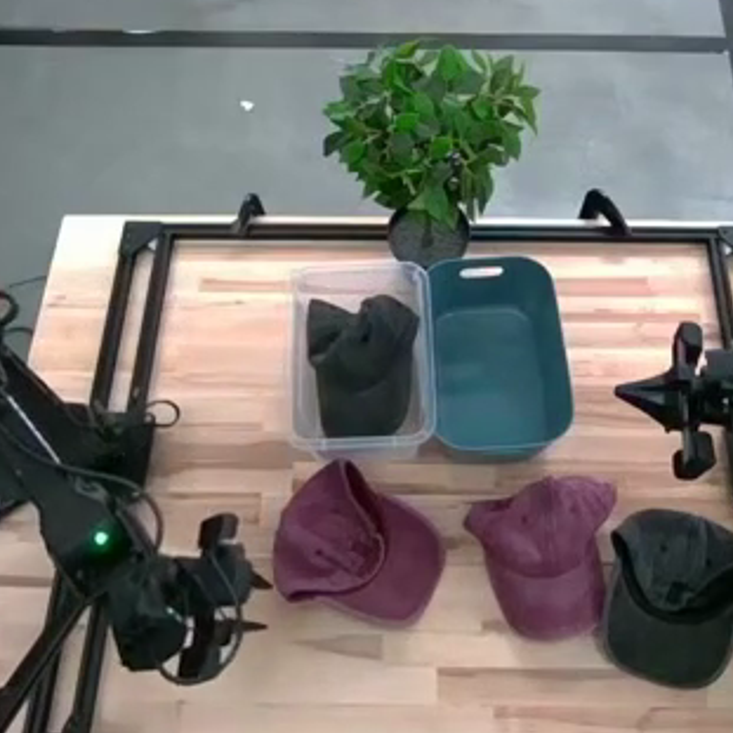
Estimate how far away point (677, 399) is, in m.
0.862
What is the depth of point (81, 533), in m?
0.714
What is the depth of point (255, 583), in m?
0.892
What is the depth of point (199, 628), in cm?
81.9
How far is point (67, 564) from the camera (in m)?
0.712
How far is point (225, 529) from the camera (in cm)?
86.4
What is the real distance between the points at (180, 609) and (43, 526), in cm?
17.8
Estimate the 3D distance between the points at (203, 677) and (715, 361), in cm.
64.3
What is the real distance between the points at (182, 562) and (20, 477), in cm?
19.5
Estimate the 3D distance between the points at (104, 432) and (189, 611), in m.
0.257
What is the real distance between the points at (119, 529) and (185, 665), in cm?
18.2
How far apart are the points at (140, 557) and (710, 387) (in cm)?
62.4
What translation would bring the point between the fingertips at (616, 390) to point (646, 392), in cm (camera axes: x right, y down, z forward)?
3.2, 0.2, -1.5
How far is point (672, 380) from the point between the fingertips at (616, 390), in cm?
6.6
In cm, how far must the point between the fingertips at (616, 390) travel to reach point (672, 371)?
6.9
